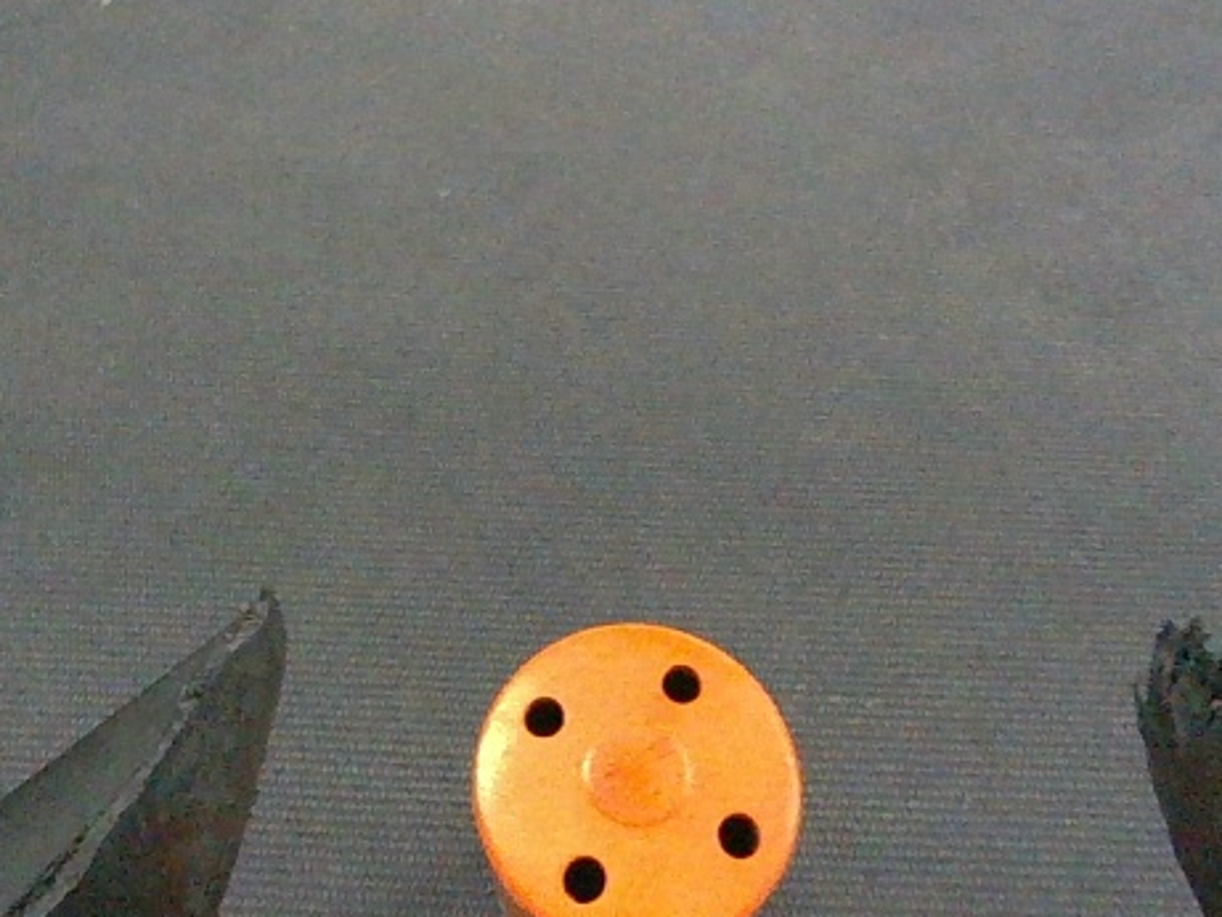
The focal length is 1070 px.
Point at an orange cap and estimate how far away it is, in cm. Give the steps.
Pixel: (637, 769)
Edge pixels: (491, 862), (799, 773)
Size in the image = √((799 - 491)² + (862 - 773)²) = 321 px
Real size ≈ 4.4 cm
Depth = focal length · real size / size in the image = 1070 · 4.4 / 321 = 14.7 cm
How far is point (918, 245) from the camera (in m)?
0.34
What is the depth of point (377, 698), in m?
0.24
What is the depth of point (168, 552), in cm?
26.3
